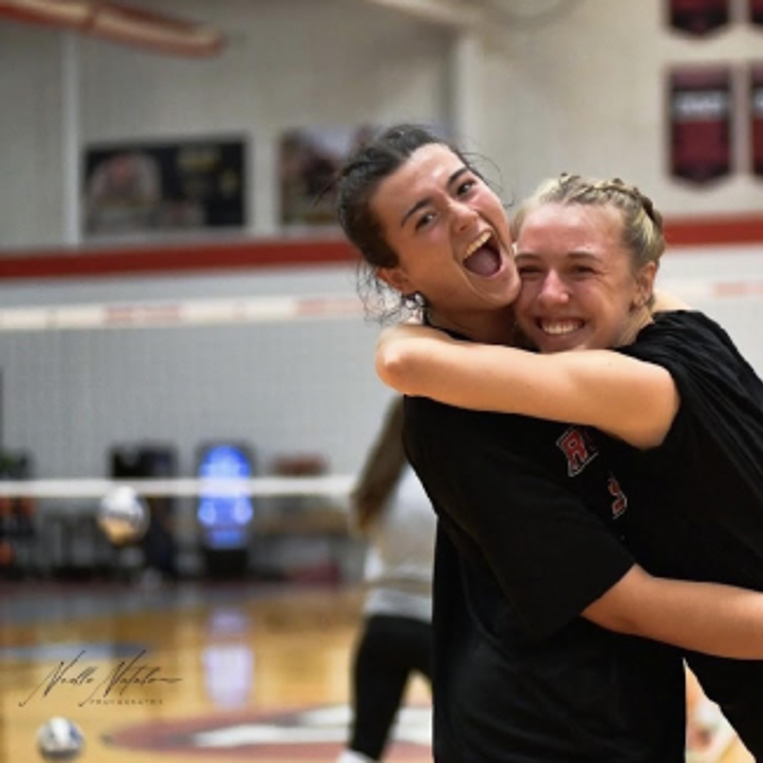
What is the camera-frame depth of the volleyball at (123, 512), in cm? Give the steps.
Edges: (121, 485), (121, 545)
Actual size across the line of sight: about 25.0 cm
Apparent size = 545 - 485 = 60 px
Focal length: about 1780 px
Depth = focal length * actual size / apparent size = 1780 * 25.0 / 60 = 741.7 cm
